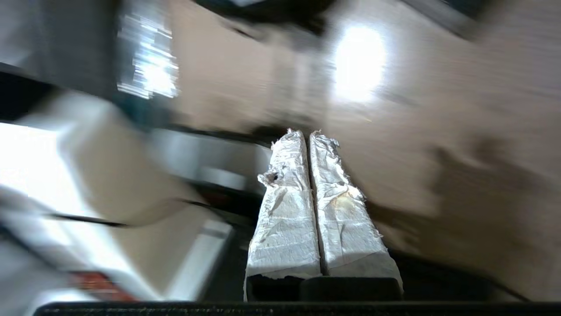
How far away from the viewer does point 271,116 sit? Answer in cm. Leave out the unit.
77.3
What's the distance from my viewpoint to point 331,80? Answer in cm. Leave out the unit.
68.3
How far would I have to move to get from point 331,80 to point 389,149 in a straight line? Answer in cm. Leave out the unit.
21.3
How far is point 438,66 to point 271,116? Answer in cm. Leave out the unit.
40.8
What is the distance between the camera and point 390,180? Answer in cm. Leave out the unit.
66.7
Say the depth of point 404,181. Answer in cm. Leave out the unit.
65.3
What depth would a depth sensor at the camera report for point 389,149? Answer in cm. Leave out the unit.
65.5
